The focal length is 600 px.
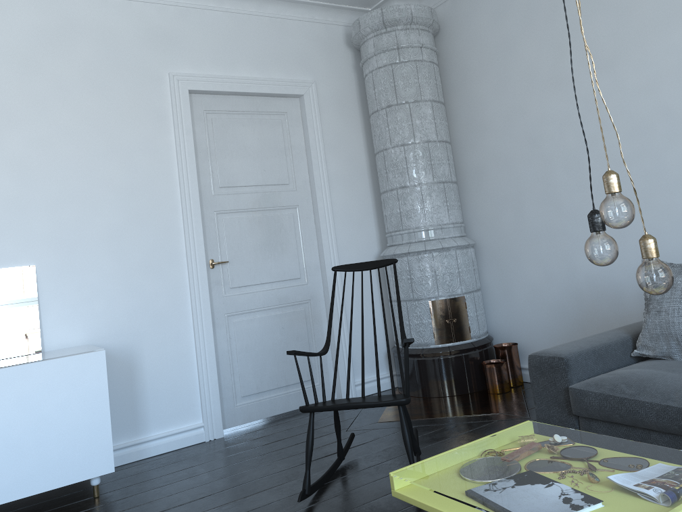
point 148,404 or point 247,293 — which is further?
point 247,293

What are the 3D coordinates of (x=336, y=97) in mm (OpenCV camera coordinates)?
(-39, -1286, 4747)

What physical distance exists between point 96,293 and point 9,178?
855 millimetres

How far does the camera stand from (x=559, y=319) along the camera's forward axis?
410 cm

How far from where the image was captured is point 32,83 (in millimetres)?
3581

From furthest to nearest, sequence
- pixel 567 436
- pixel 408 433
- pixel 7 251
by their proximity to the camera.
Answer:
pixel 567 436 → pixel 7 251 → pixel 408 433

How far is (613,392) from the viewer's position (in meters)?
2.51

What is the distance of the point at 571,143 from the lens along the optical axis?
3.82m

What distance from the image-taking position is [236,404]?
420cm

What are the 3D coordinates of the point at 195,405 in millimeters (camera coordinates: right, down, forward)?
(-941, 958, 3996)

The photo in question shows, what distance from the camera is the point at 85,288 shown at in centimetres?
368

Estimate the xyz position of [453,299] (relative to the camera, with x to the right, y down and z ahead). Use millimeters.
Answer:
(803, 305, 4326)

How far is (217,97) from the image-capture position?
168 inches

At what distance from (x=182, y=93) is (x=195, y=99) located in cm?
15

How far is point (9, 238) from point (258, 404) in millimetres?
1932

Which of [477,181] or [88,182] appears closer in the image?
[88,182]

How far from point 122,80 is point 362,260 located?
221 centimetres

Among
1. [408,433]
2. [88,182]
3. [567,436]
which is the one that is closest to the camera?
[408,433]

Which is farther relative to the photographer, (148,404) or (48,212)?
(148,404)

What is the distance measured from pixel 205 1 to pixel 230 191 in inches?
55.9

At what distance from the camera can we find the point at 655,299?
2.82m

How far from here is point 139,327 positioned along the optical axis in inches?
151

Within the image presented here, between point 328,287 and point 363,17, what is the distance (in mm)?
2096
